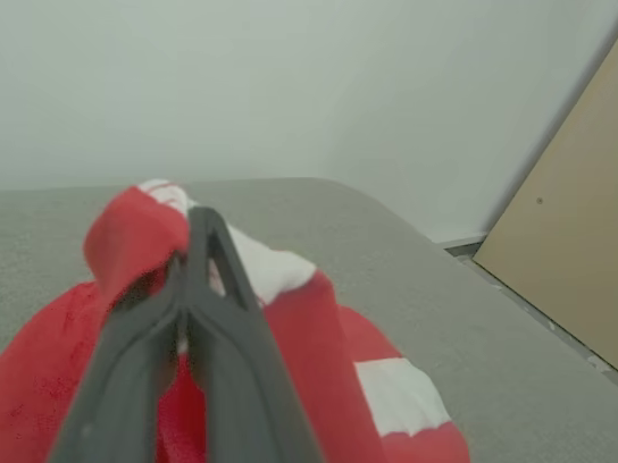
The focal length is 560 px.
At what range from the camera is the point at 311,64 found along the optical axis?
718 mm

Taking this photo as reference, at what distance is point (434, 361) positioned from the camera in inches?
16.46

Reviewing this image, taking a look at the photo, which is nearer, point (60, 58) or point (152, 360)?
point (152, 360)

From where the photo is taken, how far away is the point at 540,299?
1.33 m

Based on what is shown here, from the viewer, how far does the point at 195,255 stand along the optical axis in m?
0.09

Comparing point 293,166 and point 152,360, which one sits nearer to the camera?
point 152,360

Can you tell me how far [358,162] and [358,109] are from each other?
0.10 m

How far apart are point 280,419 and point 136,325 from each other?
25 millimetres

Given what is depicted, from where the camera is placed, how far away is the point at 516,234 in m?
1.35

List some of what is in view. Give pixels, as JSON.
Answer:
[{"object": "garment", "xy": [404, 413]}]

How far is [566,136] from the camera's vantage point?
124.9 cm

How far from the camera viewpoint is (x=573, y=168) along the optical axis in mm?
1252

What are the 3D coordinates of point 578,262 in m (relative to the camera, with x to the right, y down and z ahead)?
(0.538, 0.062, 1.275)

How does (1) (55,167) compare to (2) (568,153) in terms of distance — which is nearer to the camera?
(1) (55,167)

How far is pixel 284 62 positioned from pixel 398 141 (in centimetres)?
31.6

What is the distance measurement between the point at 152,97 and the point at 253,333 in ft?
1.81

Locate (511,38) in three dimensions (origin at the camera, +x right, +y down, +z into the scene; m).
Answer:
(0.321, -0.316, 0.974)

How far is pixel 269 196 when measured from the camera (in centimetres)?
56.1
